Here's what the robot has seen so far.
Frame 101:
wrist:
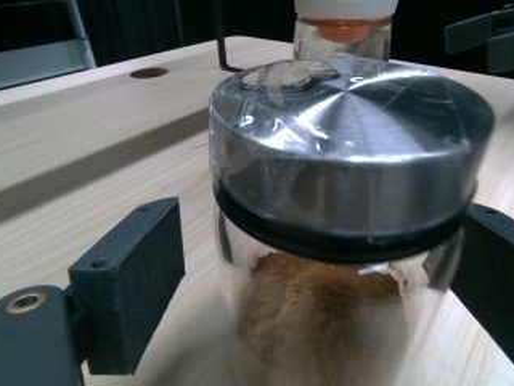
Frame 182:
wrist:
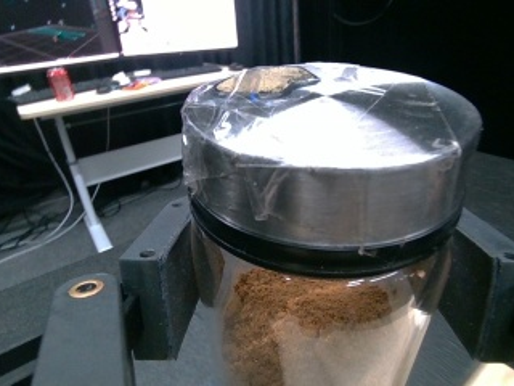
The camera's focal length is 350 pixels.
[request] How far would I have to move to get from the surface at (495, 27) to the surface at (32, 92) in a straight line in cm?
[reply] about 162.9 cm
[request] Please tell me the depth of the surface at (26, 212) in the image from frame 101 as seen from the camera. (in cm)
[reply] about 22.1 cm
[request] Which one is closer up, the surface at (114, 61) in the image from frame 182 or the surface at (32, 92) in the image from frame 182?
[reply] the surface at (32, 92) in the image from frame 182
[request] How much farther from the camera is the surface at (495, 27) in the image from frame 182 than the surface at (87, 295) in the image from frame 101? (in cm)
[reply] 82.5 cm
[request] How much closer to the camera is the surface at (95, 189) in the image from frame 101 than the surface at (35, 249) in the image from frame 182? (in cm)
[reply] 142.4 cm
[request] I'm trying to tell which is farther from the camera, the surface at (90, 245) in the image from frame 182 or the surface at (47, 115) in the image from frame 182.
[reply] the surface at (90, 245) in the image from frame 182
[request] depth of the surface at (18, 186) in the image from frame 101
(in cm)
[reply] about 24.7 cm
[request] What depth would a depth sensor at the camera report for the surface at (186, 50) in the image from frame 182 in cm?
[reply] about 171.5 cm
